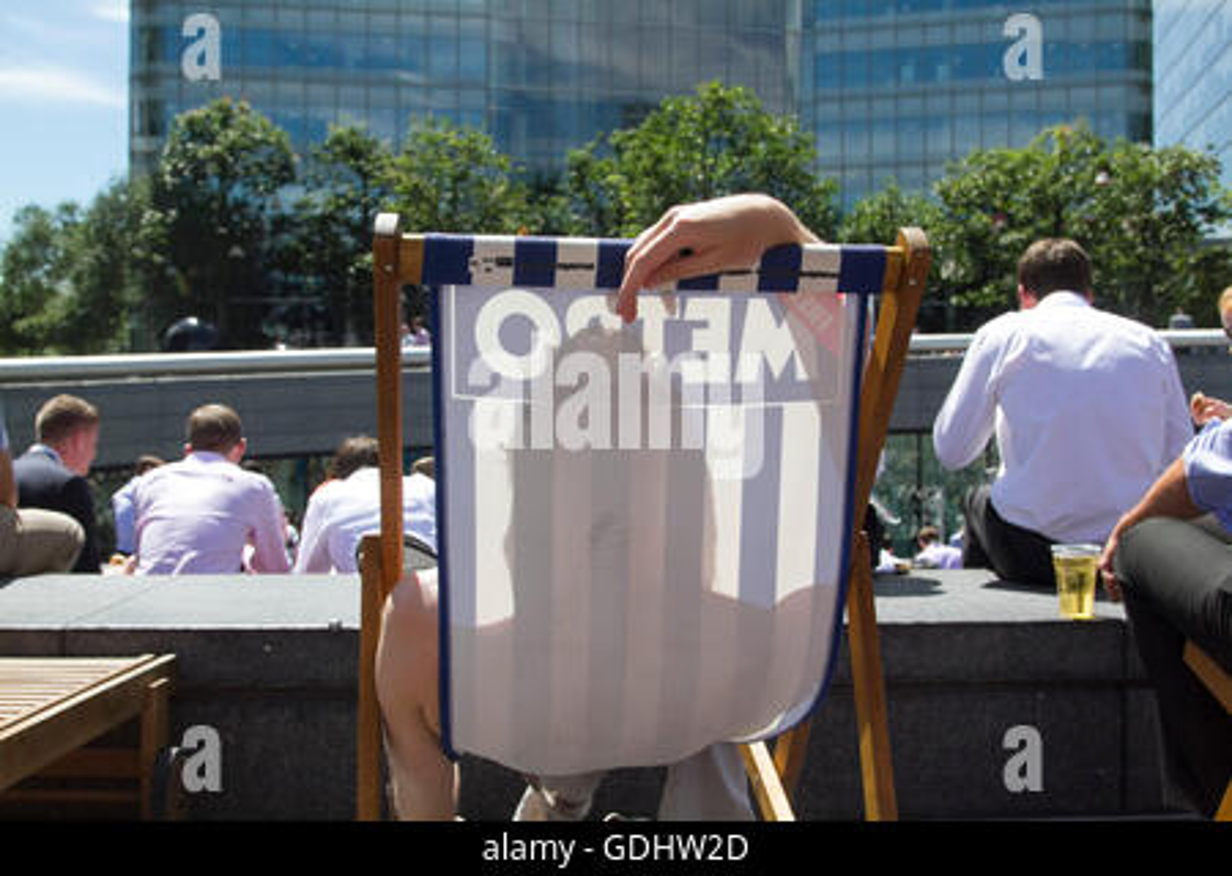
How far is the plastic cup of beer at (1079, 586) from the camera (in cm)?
314.1
